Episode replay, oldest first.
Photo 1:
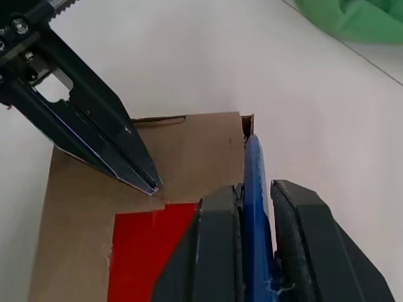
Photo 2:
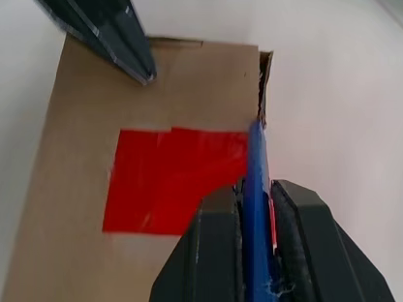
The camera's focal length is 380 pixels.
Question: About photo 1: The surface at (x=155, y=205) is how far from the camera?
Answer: About 16.8 centimeters.

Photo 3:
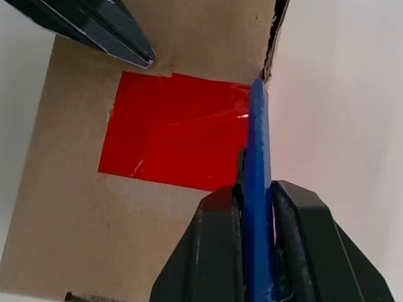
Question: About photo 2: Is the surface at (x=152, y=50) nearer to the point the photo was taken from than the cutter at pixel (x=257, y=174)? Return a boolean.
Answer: False

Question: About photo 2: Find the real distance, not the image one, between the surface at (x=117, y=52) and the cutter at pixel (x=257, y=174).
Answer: About 9.4 centimeters.

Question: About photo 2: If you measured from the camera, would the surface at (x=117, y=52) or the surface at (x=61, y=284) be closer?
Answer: The surface at (x=61, y=284).

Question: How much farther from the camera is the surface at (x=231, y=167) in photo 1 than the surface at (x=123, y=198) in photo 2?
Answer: 3.7 centimeters.

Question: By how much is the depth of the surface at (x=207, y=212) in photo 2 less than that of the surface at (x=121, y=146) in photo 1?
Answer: 9.2 centimeters.

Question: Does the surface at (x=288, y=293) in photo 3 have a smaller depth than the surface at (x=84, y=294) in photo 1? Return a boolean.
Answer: True

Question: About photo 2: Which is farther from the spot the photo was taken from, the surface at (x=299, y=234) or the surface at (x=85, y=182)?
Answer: The surface at (x=85, y=182).

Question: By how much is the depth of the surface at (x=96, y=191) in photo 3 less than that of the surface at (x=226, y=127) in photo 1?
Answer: 3.0 centimeters.

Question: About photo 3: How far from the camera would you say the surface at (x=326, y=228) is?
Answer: About 6.8 centimeters.

